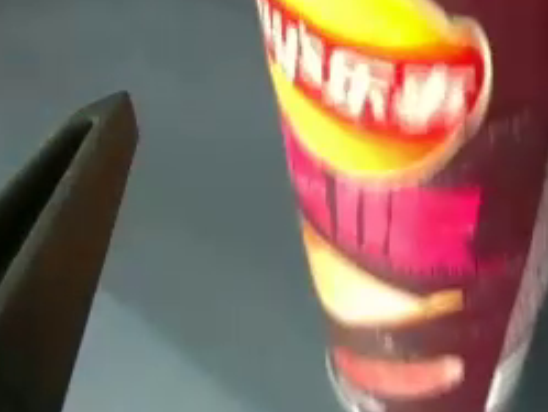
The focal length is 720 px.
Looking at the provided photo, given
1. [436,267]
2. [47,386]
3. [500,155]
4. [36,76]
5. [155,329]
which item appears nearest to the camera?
[47,386]

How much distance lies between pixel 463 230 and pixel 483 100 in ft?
0.118

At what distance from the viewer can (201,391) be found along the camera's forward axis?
256 millimetres

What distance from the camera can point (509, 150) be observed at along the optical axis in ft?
0.375

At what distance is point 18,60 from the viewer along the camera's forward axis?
0.374m

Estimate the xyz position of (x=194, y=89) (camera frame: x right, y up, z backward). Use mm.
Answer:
(-36, 55, -346)

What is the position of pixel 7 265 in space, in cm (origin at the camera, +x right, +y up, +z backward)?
(-3.2, -0.7, -9.2)

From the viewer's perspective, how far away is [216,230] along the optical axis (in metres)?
0.296

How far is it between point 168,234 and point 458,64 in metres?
0.213

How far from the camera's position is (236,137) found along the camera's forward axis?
32.4cm

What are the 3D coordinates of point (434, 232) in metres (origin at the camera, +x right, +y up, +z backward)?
(0.030, -0.005, -0.134)

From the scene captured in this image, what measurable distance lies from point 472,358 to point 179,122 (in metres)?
0.194

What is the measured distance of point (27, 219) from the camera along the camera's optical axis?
98 millimetres

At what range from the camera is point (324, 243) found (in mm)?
158

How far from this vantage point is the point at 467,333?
0.169 m

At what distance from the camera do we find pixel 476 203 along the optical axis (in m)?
0.126

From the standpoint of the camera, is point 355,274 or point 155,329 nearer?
point 355,274

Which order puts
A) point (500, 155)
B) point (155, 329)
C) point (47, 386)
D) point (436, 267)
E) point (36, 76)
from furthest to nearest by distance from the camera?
point (36, 76), point (155, 329), point (436, 267), point (500, 155), point (47, 386)

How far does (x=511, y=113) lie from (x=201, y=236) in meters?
0.200

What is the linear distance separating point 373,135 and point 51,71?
0.284 metres

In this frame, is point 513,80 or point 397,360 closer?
point 513,80

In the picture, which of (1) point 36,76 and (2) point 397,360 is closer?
(2) point 397,360
